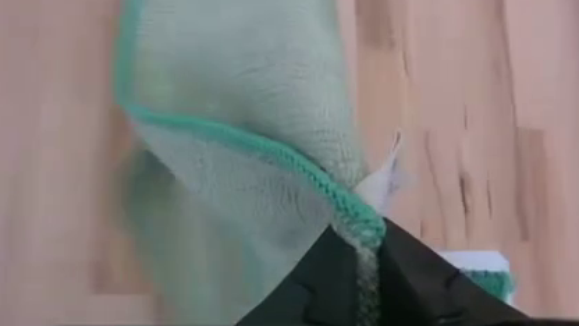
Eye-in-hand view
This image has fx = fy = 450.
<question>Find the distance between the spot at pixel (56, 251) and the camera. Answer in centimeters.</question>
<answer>approx. 28.3 centimetres</answer>
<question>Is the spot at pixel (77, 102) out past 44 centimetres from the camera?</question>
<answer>nope</answer>
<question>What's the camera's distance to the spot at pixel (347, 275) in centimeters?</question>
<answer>approx. 7.4 centimetres</answer>
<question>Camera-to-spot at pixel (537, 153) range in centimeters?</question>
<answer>approx. 34.5 centimetres</answer>
